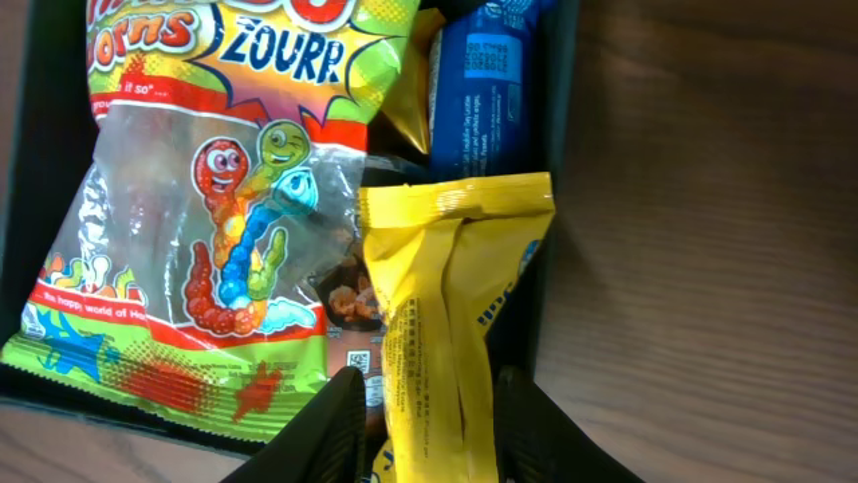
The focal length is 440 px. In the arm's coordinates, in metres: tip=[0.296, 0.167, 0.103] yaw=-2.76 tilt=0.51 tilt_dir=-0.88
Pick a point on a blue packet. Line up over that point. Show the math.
Blue packet: pixel (480, 58)
Going straight down, the gripper lands at: (465, 325)
Error right in the image: about 0.009 m
Error up in the image: about 0.106 m
Image right, in the arm's axes = (cos(yaw), sin(yaw)) = (cos(-2.76), sin(-2.76)) = (-0.928, -0.372)
Image up, in the arm's axes = (-sin(yaw), cos(yaw)) = (0.372, -0.928)
Move = error right * image right + error up * image up = 0.009 * (-0.928, -0.372) + 0.106 * (0.372, -0.928) = (0.031, -0.102) m
Goal = tip + move = (0.296, 0.167) + (0.031, -0.102) = (0.327, 0.065) m
Distance to move = sqrt(0.031^2 + (-0.102)^2) = 0.107 m
Lined up before moving (within 0.02 m)? 0.107 >= 0.02, so no
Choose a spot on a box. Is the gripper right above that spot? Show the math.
Box: pixel (58, 132)
Going straight down, the gripper lands at: (465, 325)
Error right in the image: about -0.150 m
Error up in the image: about 0.078 m
Image right, in the arm's axes = (cos(yaw), sin(yaw)) = (cos(-2.76), sin(-2.76)) = (-0.928, -0.372)
Image up, in the arm's axes = (-sin(yaw), cos(yaw)) = (0.372, -0.928)
Move = error right * image right + error up * image up = -0.150 * (-0.928, -0.372) + 0.078 * (0.372, -0.928) = (0.168, -0.017) m
Goal = tip + move = (0.296, 0.167) + (0.168, -0.017) = (0.464, 0.150) m
Distance to move = sqrt(0.168^2 + (-0.017)^2) = 0.169 m
Lined up (within 0.02 m)? 0.169 >= 0.02, so no
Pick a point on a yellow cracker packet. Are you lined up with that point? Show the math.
Yellow cracker packet: pixel (469, 215)
Going straight down, the gripper lands at: (465, 325)
Error right in the image: about 0.007 m
Error up in the image: about 0.044 m
Image right, in the arm's axes = (cos(yaw), sin(yaw)) = (cos(-2.76), sin(-2.76)) = (-0.928, -0.372)
Image up, in the arm's axes = (-sin(yaw), cos(yaw)) = (0.372, -0.928)
Move = error right * image right + error up * image up = 0.007 * (-0.928, -0.372) + 0.044 * (0.372, -0.928) = (0.010, -0.043) m
Goal = tip + move = (0.296, 0.167) + (0.010, -0.043) = (0.306, 0.124) m
Distance to move = sqrt(0.010^2 + (-0.043)^2) = 0.044 m
Lined up (within 0.02 m)? 0.044 >= 0.02, so no
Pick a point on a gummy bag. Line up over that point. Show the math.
Gummy bag: pixel (174, 314)
Going straight down, the gripper lands at: (465, 325)
Error right in the image: about -0.082 m
Error up in the image: about 0.013 m
Image right, in the arm's axes = (cos(yaw), sin(yaw)) = (cos(-2.76), sin(-2.76)) = (-0.928, -0.372)
Image up, in the arm's axes = (-sin(yaw), cos(yaw)) = (0.372, -0.928)
Move = error right * image right + error up * image up = -0.082 * (-0.928, -0.372) + 0.013 * (0.372, -0.928) = (0.081, 0.018) m
Goal = tip + move = (0.296, 0.167) + (0.081, 0.018) = (0.377, 0.185) m
Distance to move = sqrt(0.081^2 + 0.018^2) = 0.083 m
Lined up before moving (within 0.02 m)? 0.083 >= 0.02, so no
